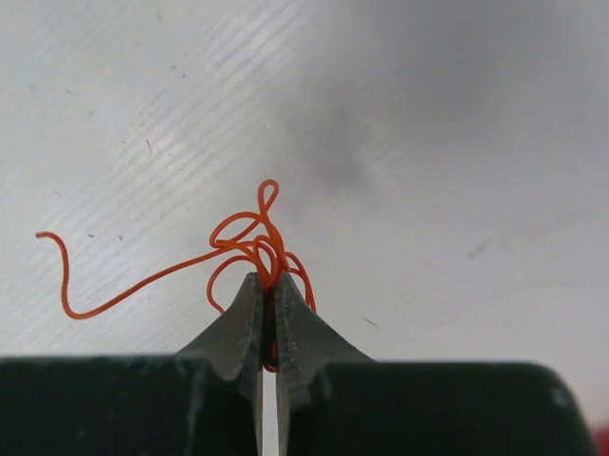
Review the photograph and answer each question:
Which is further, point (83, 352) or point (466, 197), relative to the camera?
point (83, 352)

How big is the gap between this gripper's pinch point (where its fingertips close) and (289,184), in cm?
5.9

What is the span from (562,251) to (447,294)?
5.6 centimetres

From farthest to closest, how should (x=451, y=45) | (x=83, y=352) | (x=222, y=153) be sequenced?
(x=83, y=352)
(x=222, y=153)
(x=451, y=45)

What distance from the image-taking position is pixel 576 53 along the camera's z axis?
16.4 cm

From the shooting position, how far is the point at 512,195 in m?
0.191

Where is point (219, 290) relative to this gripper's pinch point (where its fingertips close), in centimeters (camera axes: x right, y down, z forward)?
(-3.4, 1.5, 7.3)

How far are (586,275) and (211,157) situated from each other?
19.0 cm

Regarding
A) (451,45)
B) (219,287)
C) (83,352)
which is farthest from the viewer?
(83,352)

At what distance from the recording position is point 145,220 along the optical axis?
8.01 inches

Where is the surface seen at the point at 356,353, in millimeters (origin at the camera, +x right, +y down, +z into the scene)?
(10, 24, 79)

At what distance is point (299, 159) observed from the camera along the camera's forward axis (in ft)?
0.611

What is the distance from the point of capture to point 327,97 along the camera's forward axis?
174 millimetres

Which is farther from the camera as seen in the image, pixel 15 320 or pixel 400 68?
pixel 15 320

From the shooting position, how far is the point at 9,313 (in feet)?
0.777

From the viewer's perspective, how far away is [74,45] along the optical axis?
0.166 m

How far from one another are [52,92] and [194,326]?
141 millimetres

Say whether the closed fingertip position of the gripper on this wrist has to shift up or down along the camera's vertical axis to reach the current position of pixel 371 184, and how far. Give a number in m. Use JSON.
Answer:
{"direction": "up", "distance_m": 0.039}

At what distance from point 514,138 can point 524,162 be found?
0.042ft

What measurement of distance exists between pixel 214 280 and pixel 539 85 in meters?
0.172

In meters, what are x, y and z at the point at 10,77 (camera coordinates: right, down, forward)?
(-0.130, -0.067, 0.172)

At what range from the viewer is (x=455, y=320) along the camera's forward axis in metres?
0.226

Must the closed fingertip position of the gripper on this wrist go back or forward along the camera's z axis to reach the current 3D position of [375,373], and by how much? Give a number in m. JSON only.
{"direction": "back", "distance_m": 0.116}

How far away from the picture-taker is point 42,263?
219 millimetres

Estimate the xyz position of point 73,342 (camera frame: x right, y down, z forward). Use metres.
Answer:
(-0.145, 0.072, 0.245)

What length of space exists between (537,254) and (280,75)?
14.8 cm

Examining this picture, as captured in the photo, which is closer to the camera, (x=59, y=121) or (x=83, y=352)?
(x=59, y=121)
